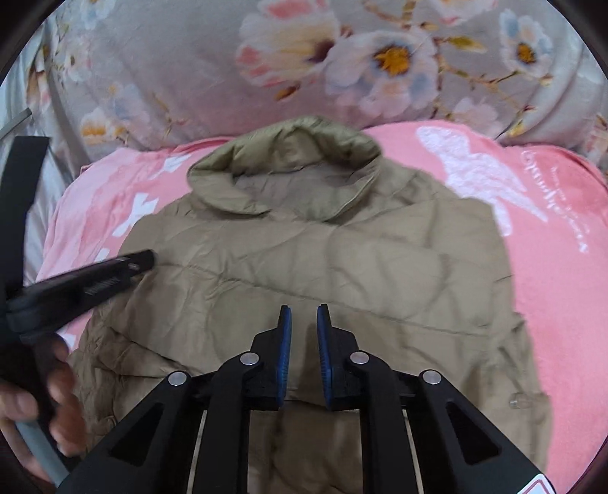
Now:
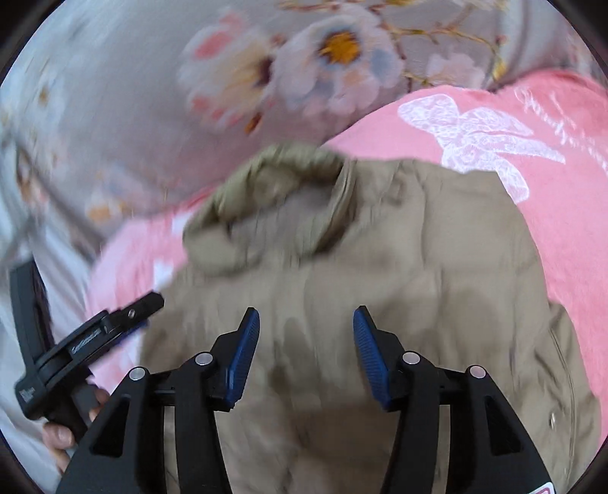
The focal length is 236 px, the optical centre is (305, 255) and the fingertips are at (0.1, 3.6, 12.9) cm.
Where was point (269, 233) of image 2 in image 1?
[278, 194]
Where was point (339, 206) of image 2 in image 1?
[365, 188]
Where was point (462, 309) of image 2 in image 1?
[452, 298]
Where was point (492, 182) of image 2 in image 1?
[488, 213]
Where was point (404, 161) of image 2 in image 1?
[419, 172]
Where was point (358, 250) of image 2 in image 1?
[373, 231]
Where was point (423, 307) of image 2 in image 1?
[423, 288]
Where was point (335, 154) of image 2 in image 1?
[375, 144]
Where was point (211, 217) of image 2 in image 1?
[223, 162]
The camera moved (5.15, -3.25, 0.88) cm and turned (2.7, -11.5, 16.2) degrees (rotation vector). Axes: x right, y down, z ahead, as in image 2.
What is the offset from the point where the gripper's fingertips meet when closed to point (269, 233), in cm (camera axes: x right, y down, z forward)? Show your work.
In image 1: (278, 194)
Lens distortion: small
Corrected for the turn = (278, 194) rotated by (-2.7, 11.5, -16.2) degrees = (311, 209)
Parallax in x = 311 - 269 = 42 px
Pixels from centre = 311 - 305 = 6 px
Depth = (focal length × move right - pixels from centre × move ahead) / parallax = (236 × 5.15 - 6 × 0.88) / 42 = (1215.4 - 5.28) / 42 = 1210.12 / 42 = 28.8 cm
Right of the camera = (x - centre x) × depth / focal length = (269 - 305) × 28.8 / 236 = -4.4 cm
Down from the camera = (y - centre y) × depth / focal length = (233 - 255) × 28.8 / 236 = -2.7 cm
From the fingertips = (right, down, depth) - fingertips = (-4.4, -2.7, 28.8) - (0.1, 3.6, 12.9) = (-4.5, -6.3, 15.9) cm
Would closing now pinch that exact spot? no
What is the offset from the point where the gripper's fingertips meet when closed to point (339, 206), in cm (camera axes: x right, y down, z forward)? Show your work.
In image 1: (365, 188)
Lens distortion: small
Corrected for the turn = (365, 188) rotated by (-2.7, 11.5, -16.2) degrees = (396, 174)
Parallax in x = 396 - 339 = 57 px
Pixels from centre = 396 - 305 = 91 px
Depth = (focal length × move right - pixels from centre × move ahead) / parallax = (236 × 5.15 - 91 × 0.88) / 57 = (1215.4 - 80.08) / 57 = 1135.32 / 57 = 19.9 cm
Right of the camera = (x - centre x) × depth / focal length = (339 - 305) × 19.9 / 236 = 2.9 cm
Down from the camera = (y - centre y) × depth / focal length = (206 - 255) × 19.9 / 236 = -4.1 cm
From the fingertips = (right, down, depth) - fingertips = (2.9, -4.1, 19.9) - (0.1, 3.6, 12.9) = (2.8, -7.7, 7.0) cm
Would closing now pinch that exact spot? no
